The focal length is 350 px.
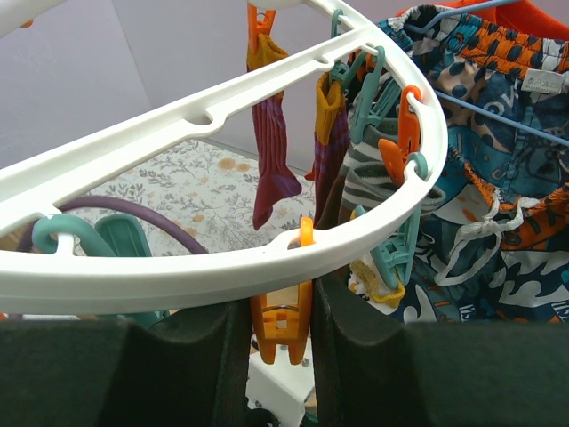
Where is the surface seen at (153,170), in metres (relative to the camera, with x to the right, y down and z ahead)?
(-0.295, -0.106, 0.782)

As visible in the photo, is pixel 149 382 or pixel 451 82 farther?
pixel 451 82

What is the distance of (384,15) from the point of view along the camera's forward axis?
0.50 meters

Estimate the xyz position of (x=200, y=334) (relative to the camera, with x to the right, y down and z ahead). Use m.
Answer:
(-0.017, 0.023, 0.068)

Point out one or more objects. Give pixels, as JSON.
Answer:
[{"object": "hanger", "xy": [223, 258]}, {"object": "maroon sock", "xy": [271, 151]}]

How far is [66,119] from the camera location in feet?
2.33

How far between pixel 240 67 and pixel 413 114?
56.8 centimetres

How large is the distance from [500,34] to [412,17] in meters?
0.07

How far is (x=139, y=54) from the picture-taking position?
31.02 inches

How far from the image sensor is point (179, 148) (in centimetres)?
82.7

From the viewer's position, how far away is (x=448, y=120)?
1.050ft

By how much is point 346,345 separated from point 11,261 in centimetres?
7.0

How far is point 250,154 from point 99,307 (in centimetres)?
74.5

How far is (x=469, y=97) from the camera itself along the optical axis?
296mm

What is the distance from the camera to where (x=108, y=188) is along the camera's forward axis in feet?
2.46

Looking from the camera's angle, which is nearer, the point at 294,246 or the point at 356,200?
the point at 294,246

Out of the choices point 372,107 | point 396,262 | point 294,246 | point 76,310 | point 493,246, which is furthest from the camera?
point 493,246

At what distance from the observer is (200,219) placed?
2.250 ft
